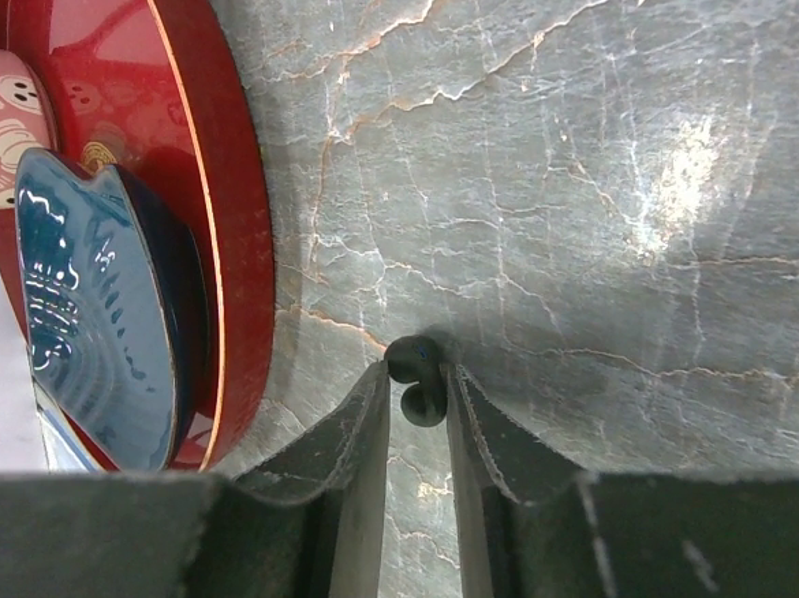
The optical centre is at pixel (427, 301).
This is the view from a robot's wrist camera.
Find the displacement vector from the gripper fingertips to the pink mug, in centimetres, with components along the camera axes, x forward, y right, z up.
[12.8, -21.1, 12.1]
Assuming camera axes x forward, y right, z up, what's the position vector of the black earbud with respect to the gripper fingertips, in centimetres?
[-0.4, -0.2, 0.5]
